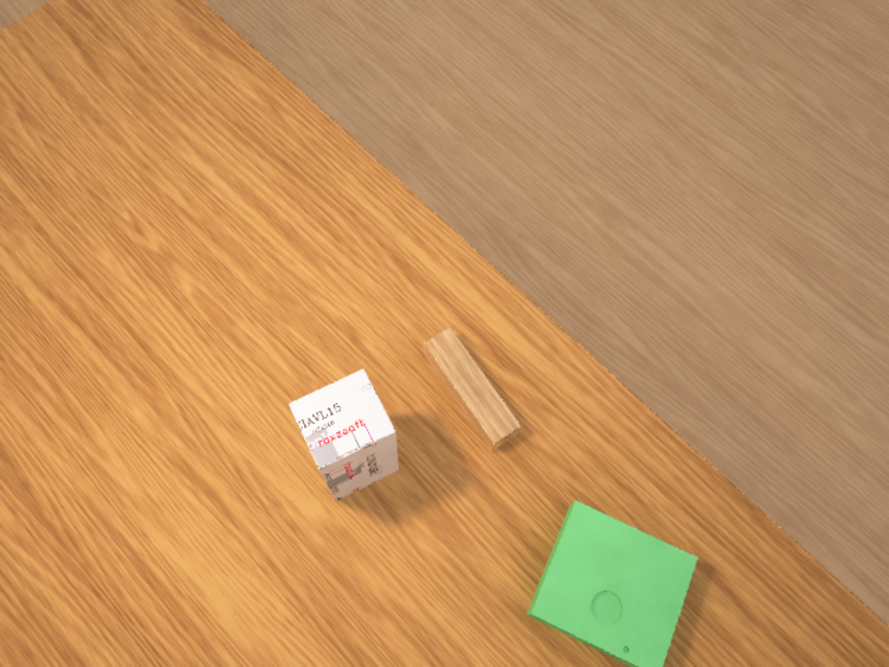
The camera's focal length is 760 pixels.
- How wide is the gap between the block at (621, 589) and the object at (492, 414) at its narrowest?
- 8.2 cm
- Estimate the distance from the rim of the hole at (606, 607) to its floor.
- 0.4 cm
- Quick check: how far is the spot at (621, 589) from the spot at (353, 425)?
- 28.0 cm
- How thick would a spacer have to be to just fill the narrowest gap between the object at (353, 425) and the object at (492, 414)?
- 7.8 cm
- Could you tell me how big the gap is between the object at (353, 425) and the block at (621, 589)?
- 15.9 cm
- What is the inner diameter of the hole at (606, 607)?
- 2.7 cm
